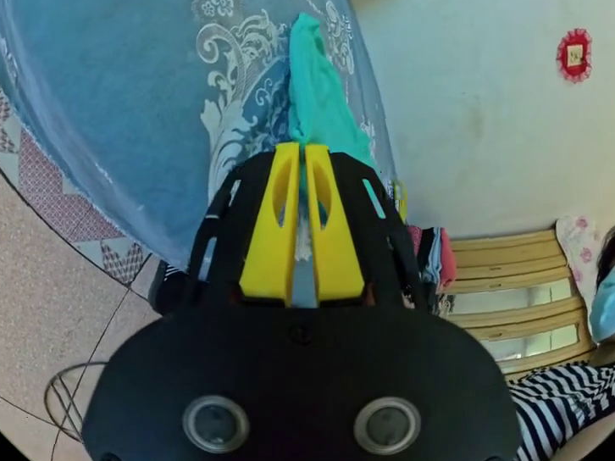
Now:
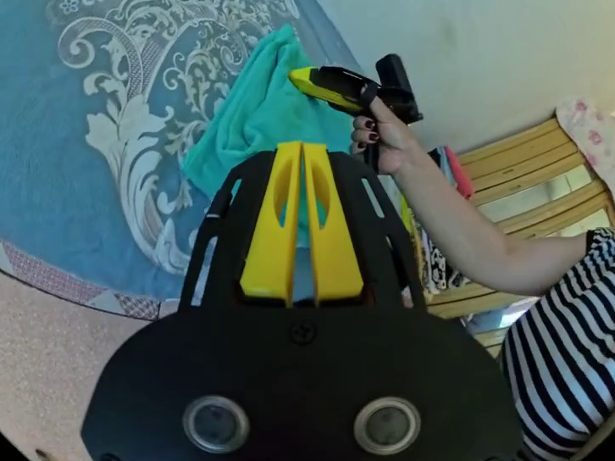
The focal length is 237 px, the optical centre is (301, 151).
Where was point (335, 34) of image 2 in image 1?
[377, 97]
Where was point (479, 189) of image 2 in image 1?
[462, 278]
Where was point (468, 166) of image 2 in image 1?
[457, 253]
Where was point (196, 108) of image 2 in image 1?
[269, 124]
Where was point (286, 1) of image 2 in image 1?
[347, 57]
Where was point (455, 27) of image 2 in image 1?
[483, 121]
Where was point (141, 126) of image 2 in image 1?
[235, 123]
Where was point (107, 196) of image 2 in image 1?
[201, 161]
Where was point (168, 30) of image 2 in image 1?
[266, 58]
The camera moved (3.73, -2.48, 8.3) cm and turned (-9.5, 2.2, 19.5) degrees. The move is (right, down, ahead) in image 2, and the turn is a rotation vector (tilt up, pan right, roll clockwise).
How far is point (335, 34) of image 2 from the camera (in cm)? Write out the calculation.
Same point in image 1: (377, 97)
Lens distortion: too large to triangulate
Depth ≈ 98.4 cm
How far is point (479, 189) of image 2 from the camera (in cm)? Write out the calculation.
Same point in image 1: (462, 278)
Lens distortion: too large to triangulate
Depth ≈ 159.6 cm
